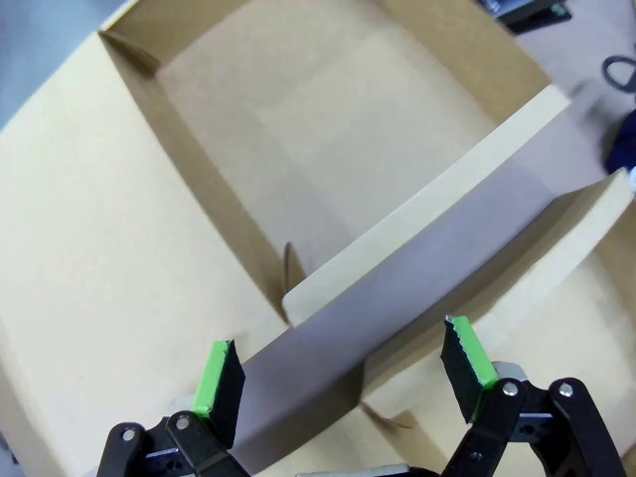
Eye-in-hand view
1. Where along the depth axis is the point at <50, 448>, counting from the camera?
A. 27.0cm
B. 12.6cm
A
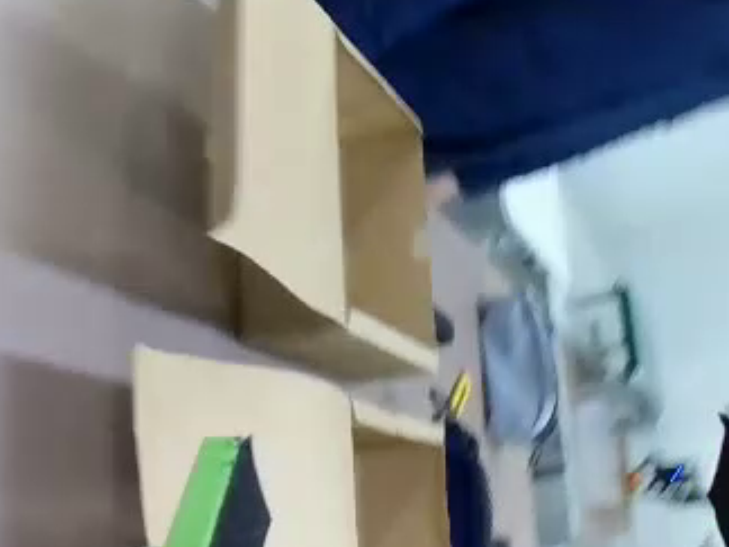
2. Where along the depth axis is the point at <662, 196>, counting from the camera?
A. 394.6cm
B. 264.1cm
A
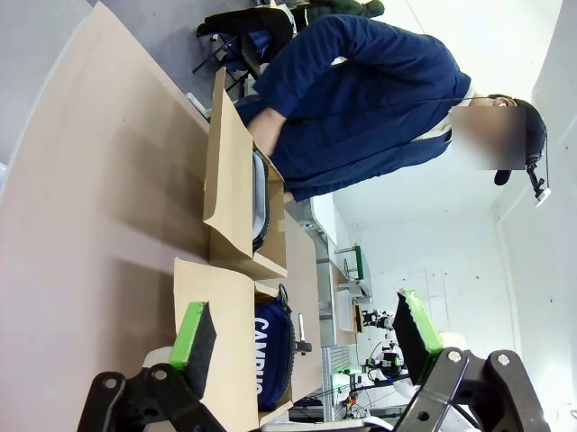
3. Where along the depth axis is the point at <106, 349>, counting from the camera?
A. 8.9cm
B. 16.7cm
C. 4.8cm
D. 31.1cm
D
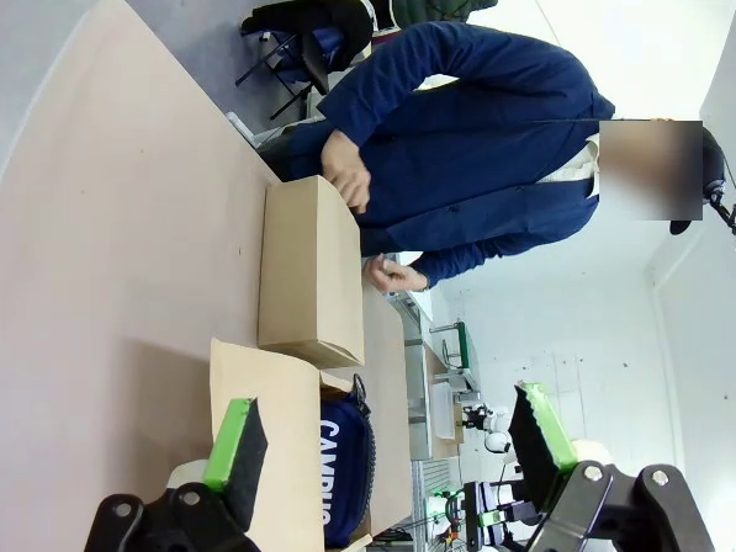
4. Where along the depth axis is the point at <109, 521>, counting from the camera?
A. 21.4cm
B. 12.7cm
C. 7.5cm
C
